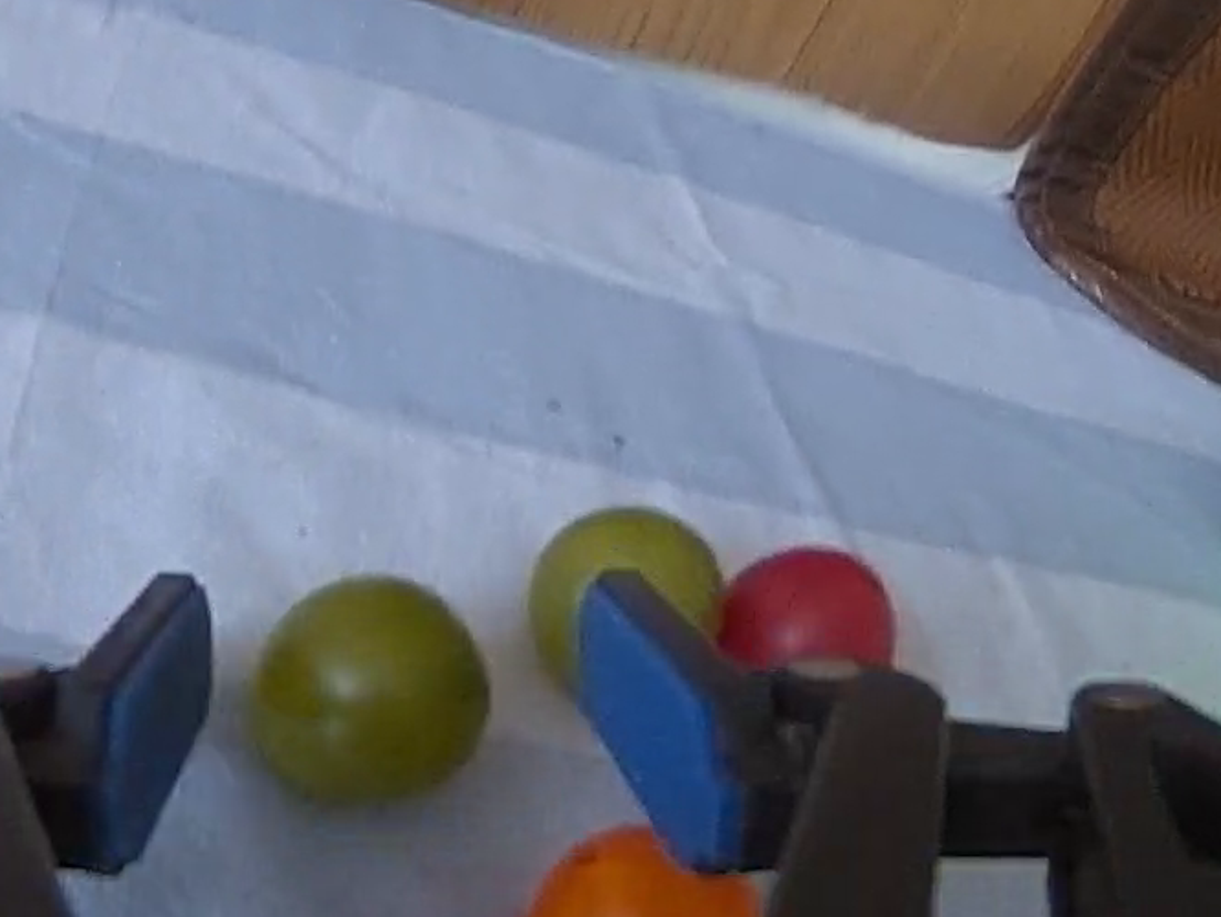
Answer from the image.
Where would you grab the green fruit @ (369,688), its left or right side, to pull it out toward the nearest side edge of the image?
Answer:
left
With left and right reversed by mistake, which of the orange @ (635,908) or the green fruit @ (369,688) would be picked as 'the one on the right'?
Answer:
the green fruit
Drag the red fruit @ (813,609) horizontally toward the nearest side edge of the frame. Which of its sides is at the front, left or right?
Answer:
right
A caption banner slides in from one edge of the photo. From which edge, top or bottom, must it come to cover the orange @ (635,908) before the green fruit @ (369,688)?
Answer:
bottom
